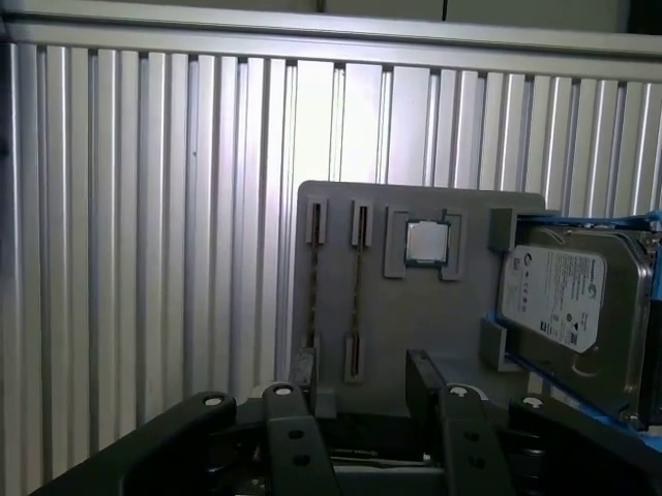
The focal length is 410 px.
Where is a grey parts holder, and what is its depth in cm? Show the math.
Location: (400, 307)
Edges: (294, 297), (493, 306)
Apparent size = √((493 - 294)² + (306 - 297)²) = 199 px
Actual size ≈ 16.6 cm
Distance = focal length × actual size / apparent size = 410 × 16.6 / 199 = 34.2 cm
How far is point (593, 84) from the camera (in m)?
0.335
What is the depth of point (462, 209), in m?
0.328
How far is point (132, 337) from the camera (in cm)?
34.5
